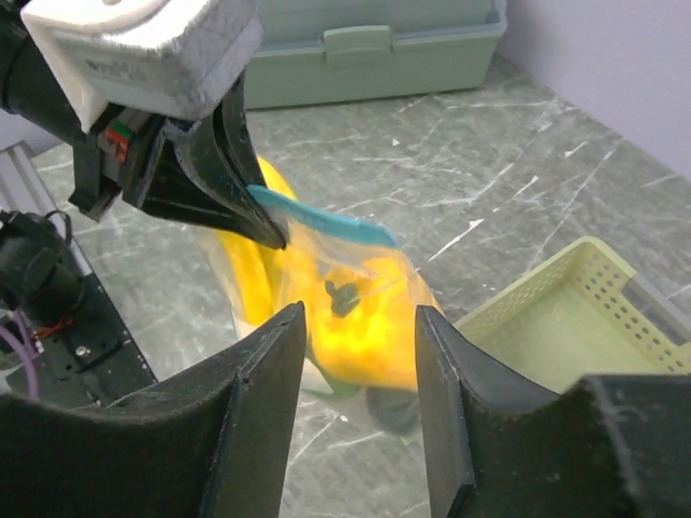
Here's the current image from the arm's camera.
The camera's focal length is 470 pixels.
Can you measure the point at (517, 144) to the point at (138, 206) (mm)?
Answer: 577mm
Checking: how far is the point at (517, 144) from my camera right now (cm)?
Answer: 67.3cm
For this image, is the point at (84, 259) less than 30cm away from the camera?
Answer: no
